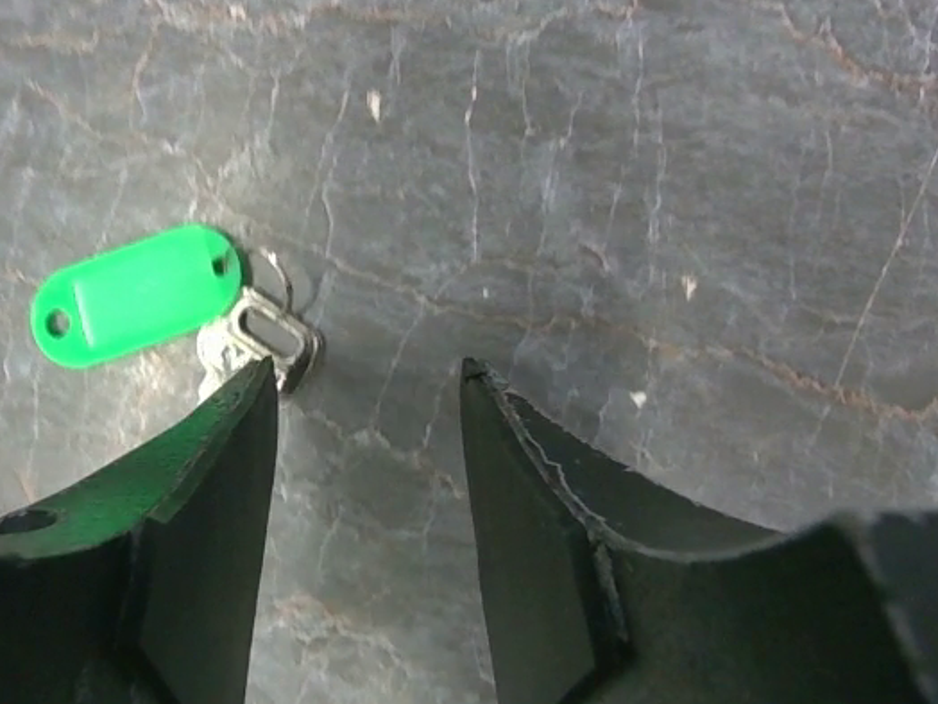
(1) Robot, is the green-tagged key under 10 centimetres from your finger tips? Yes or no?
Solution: yes
